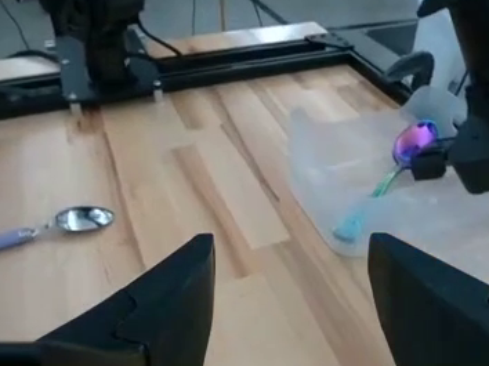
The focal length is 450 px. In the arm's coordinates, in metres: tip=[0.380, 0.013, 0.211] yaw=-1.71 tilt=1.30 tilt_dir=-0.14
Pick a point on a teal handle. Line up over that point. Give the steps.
Teal handle: pixel (351, 224)
Going straight down, the gripper lands: below the image
Offset right in the image ≈ 0.083 m
Offset up in the image ≈ 0.241 m
Image right, in the arm's axes = (cos(yaw), sin(yaw)) = (cos(-1.71), sin(-1.71)) = (-0.139, -0.990)
Image up, in the arm's axes = (-sin(yaw), cos(yaw)) = (0.990, -0.139)
Move = offset right × image right + offset up × image up = 0.083 × (-0.139, -0.990) + 0.241 × (0.990, -0.139) = (0.227, -0.116) m
Goal = tip + move = (0.380, 0.013) + (0.227, -0.116) = (0.607, -0.103) m
Distance to move = √(0.227² + (-0.116)²) = 0.255 m
Lined up before the move (within 0.02 m)? 0.255 ≥ 0.02, so no
